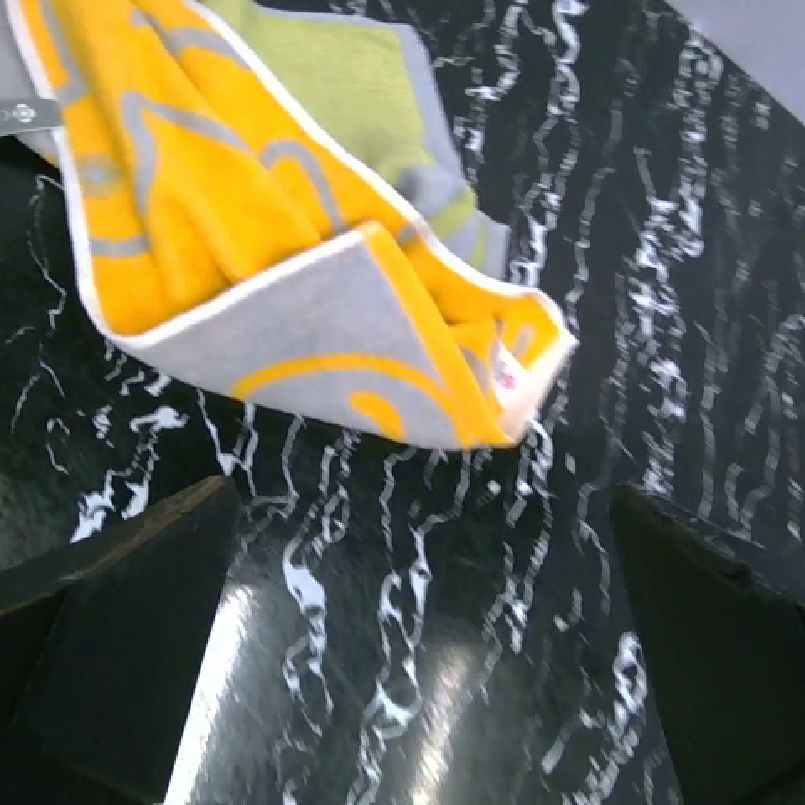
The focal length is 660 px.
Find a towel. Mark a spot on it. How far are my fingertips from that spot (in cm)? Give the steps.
Where the fingertips would meet: at (423, 493), depth ≈ 14.9 cm
Towel: at (249, 259), depth ≈ 28.5 cm
Forward = object depth - fingertip depth = 28.5 - 14.9 = 13.6 cm
Right of the fingertips ≈ -7.8 cm
Down from the fingertips ≈ -8.5 cm
Total distance = √(forward² + right² + down²) = √(13.6² + (-7.8)² + (-8.5)²) = 17.8 cm
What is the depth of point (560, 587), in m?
0.386
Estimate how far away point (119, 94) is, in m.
0.268
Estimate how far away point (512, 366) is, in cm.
38.7
